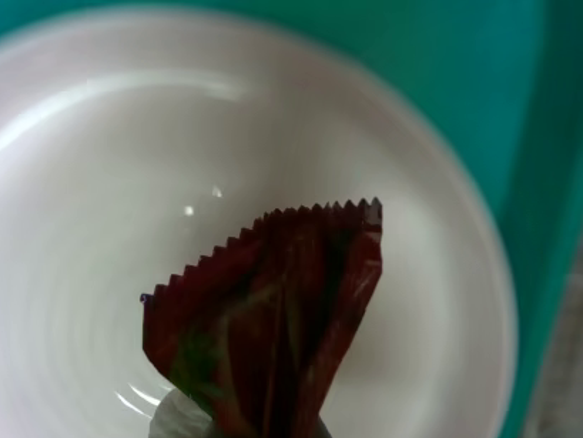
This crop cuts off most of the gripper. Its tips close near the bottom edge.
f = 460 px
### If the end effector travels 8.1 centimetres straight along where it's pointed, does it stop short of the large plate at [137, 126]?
No.

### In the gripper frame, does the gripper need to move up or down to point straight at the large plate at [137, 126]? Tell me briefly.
Go up.

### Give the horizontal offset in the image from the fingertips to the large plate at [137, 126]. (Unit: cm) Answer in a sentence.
The left/right gap between the gripper fingers and the large plate at [137, 126] measures 3.3 centimetres left.

